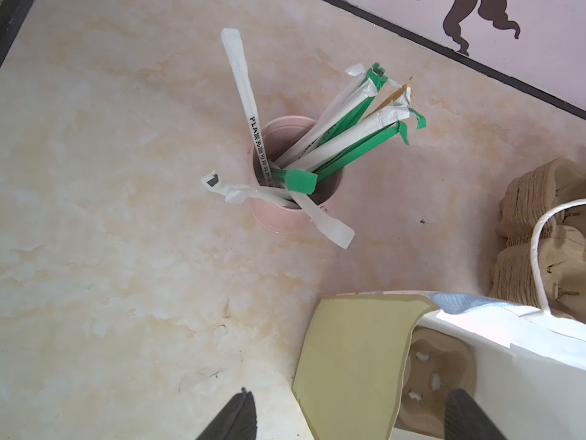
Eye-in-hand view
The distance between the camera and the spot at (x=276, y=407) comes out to 37.1 cm.
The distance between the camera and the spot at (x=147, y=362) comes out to 36.7 cm.
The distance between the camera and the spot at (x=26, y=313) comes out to 36.4 cm.
